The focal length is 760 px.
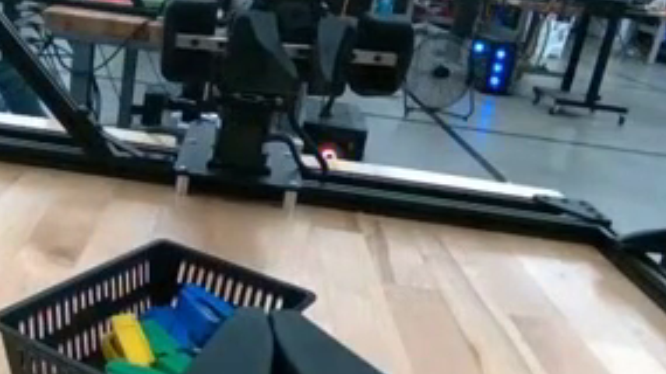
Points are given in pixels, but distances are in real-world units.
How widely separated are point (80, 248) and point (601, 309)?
42.1 centimetres

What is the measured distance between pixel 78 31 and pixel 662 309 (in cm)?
143.6

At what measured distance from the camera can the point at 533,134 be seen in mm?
4432

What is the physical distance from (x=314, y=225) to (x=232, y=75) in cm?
18.9

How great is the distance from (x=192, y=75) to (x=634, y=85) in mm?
5143

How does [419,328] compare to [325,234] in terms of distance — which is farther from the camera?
[325,234]

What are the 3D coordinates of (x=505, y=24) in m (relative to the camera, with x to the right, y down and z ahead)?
(1.030, -0.991, 4.934)

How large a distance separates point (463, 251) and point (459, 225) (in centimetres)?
6.7

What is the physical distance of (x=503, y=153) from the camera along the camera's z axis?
12.810 ft

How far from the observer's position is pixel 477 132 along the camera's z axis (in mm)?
4266

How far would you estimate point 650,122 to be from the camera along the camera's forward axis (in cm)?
517.2

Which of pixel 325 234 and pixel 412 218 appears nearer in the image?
pixel 325 234

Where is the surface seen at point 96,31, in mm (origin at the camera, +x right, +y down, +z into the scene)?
(-548, -362, 1712)

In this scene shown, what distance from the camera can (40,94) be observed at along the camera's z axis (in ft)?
2.328

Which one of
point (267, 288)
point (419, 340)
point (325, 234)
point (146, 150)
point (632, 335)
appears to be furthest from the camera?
point (146, 150)

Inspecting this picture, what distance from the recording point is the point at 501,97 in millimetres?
5090

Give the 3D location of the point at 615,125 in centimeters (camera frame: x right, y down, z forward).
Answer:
(170.5, -37.4, 503.8)

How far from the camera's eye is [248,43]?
562 millimetres

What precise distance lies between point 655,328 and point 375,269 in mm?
220

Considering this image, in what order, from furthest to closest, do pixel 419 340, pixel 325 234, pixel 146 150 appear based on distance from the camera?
pixel 146 150 → pixel 325 234 → pixel 419 340

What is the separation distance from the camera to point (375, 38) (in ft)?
1.928

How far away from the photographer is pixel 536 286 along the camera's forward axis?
0.672 metres

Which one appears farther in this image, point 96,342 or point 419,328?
point 419,328
